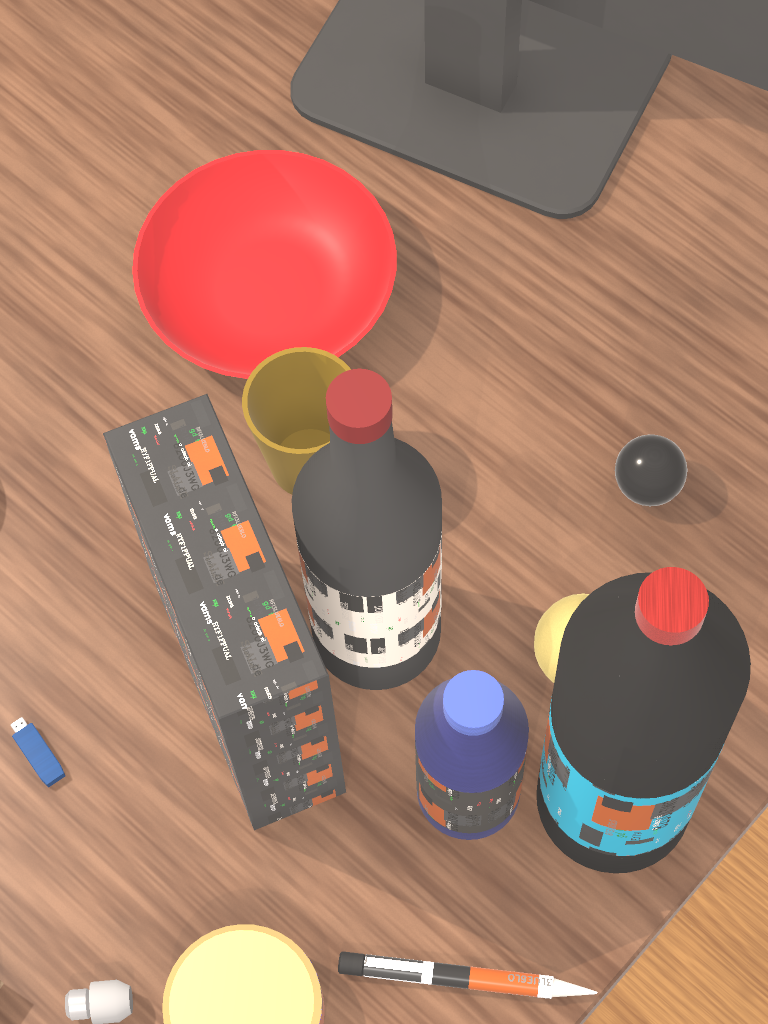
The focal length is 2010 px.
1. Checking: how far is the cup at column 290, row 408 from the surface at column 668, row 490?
0.23 m.
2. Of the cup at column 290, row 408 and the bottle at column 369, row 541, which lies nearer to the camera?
The bottle.
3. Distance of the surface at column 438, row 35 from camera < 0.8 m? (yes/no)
No.
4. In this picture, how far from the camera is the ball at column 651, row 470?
1.18 m.
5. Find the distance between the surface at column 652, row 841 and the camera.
1.07 m.
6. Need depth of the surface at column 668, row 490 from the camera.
1.18 m.
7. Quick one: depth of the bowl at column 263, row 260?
1.28 m.
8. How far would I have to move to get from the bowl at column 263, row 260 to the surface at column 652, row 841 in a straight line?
0.46 m.
